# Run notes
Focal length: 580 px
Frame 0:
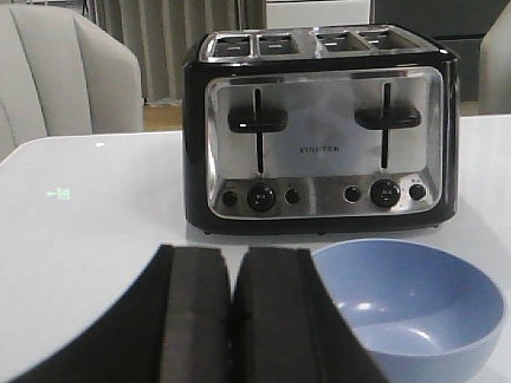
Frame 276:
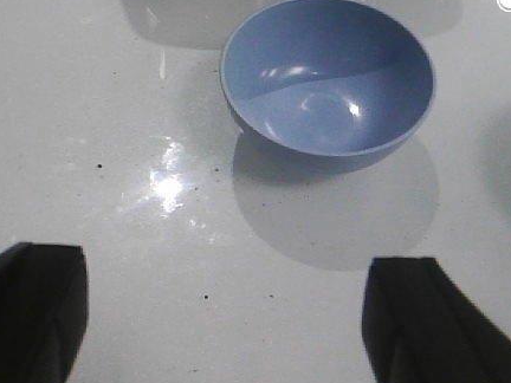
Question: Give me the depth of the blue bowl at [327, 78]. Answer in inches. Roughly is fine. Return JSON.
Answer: {"value_in": 17}

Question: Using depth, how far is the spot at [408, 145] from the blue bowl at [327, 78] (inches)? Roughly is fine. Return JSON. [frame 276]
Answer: {"value_in": 3}

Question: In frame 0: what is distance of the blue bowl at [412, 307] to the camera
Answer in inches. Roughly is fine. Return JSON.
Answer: {"value_in": 17}

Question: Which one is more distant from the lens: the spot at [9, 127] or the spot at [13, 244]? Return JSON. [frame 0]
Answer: {"value": "spot at [9, 127]"}

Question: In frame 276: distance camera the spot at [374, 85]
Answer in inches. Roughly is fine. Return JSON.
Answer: {"value_in": 16}

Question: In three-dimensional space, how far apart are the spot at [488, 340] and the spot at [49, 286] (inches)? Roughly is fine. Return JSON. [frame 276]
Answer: {"value_in": 3}

